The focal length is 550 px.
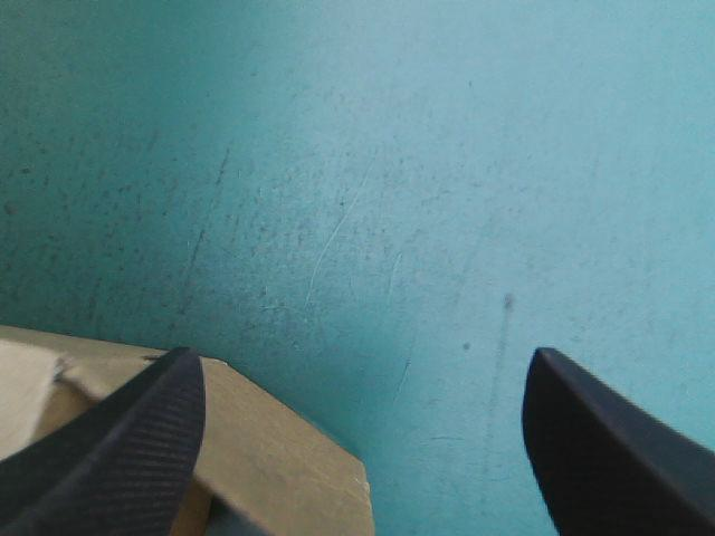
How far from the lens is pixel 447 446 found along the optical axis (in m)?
0.322

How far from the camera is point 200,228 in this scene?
0.342 meters

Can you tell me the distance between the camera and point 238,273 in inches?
13.32

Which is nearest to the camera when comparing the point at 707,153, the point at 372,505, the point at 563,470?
the point at 563,470

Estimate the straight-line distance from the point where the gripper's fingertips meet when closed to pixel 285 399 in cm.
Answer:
21.7

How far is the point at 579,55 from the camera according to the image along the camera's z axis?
368mm

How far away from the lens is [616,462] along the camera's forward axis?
8.4cm

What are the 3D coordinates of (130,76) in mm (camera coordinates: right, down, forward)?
(-146, -107, 359)

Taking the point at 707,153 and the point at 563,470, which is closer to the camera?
the point at 563,470

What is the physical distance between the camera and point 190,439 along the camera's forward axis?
0.112 meters

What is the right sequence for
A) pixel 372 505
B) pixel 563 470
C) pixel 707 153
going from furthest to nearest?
pixel 707 153, pixel 372 505, pixel 563 470

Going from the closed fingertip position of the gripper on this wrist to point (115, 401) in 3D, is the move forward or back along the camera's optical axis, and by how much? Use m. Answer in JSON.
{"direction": "back", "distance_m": 0.029}

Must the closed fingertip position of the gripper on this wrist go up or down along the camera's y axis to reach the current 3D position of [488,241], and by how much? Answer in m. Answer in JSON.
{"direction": "up", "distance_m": 0.032}

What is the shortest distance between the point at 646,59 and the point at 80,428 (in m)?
0.396

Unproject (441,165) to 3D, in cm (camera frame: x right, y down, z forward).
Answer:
(5.4, -4.9, 35.2)

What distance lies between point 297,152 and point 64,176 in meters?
0.145

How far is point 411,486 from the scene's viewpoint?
1.047ft

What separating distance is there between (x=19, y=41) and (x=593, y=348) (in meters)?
0.410

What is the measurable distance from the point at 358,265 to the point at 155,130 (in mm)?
155

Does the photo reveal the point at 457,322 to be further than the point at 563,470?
Yes

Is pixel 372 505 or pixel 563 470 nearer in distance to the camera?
pixel 563 470

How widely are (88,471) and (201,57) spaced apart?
1.089 feet

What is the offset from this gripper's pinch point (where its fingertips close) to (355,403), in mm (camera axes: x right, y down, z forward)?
(-2, 63, 204)

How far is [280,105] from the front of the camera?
14.07 inches

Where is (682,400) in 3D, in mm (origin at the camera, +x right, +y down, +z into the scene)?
(191, 93, 327)

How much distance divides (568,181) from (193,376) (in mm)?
297

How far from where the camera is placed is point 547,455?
109 mm
